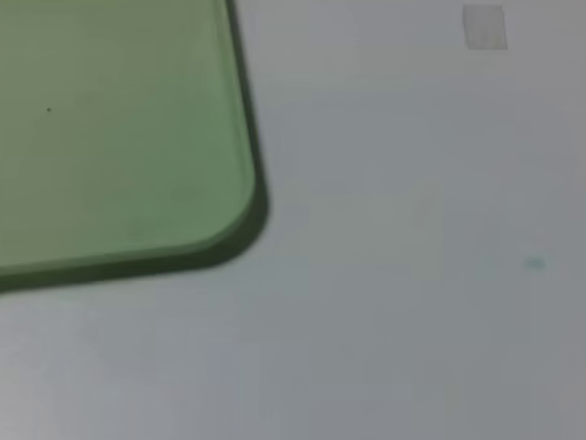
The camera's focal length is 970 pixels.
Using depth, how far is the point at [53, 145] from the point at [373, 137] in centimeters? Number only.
14.1
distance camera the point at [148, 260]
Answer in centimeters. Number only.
40.3
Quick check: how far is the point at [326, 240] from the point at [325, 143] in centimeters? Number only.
5.1
